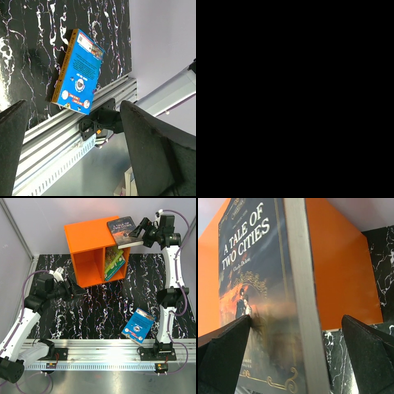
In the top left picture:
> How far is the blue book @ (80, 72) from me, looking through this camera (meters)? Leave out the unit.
0.542
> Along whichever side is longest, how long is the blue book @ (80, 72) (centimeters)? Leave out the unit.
19.9
